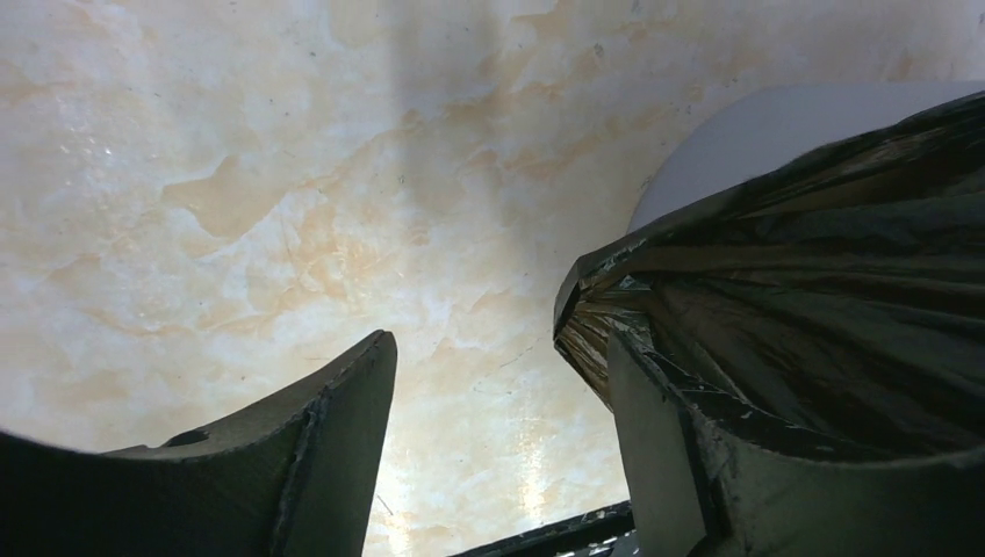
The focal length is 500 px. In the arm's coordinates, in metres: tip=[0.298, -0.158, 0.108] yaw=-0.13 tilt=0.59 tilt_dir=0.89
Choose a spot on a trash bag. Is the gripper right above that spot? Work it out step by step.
Trash bag: at (798, 289)
Where the gripper would land: (435, 249)
Error right in the picture ≈ 0.068 m
Error up in the picture ≈ 0.023 m, ignoring height (the point only appears below the landing spot because of the viewpoint)
Picture right, in the arm's axes = (cos(yaw), sin(yaw)) = (cos(-0.13), sin(-0.13)) = (0.992, -0.130)
Picture up, in the arm's axes = (-sin(yaw), cos(yaw)) = (0.130, 0.992)
Move = error right × picture right + error up × picture up = 0.068 × (0.992, -0.130) + 0.023 × (0.130, 0.992) = (0.070, 0.014) m
Goal = tip + move = (0.298, -0.158) + (0.070, 0.014) = (0.368, -0.144) m
Length of the move = √(0.070² + 0.014²) = 0.071 m
Lined up (within 0.02 m)? 0.071 ≥ 0.02, so no
